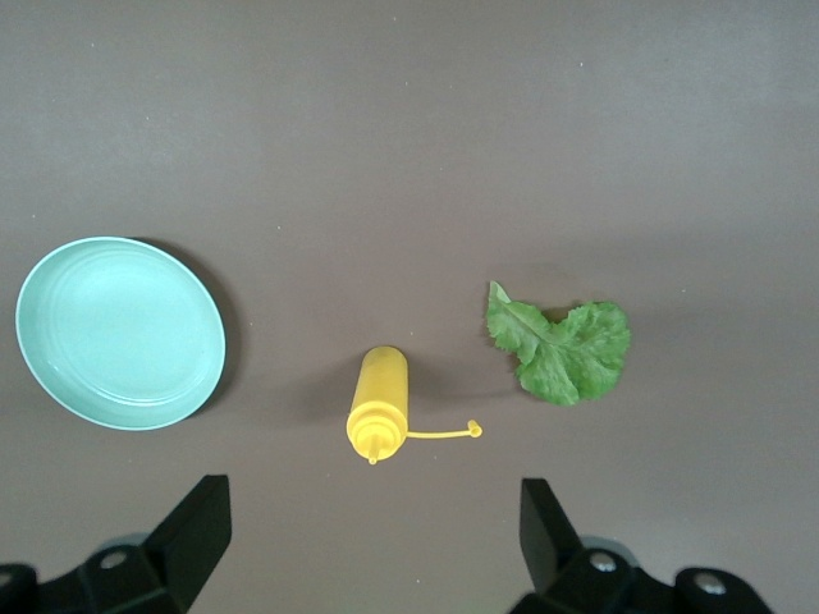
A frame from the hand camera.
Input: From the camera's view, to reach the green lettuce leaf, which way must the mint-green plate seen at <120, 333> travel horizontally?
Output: right
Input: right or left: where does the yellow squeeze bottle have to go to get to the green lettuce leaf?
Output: right
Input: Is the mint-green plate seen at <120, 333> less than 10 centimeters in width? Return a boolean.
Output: false
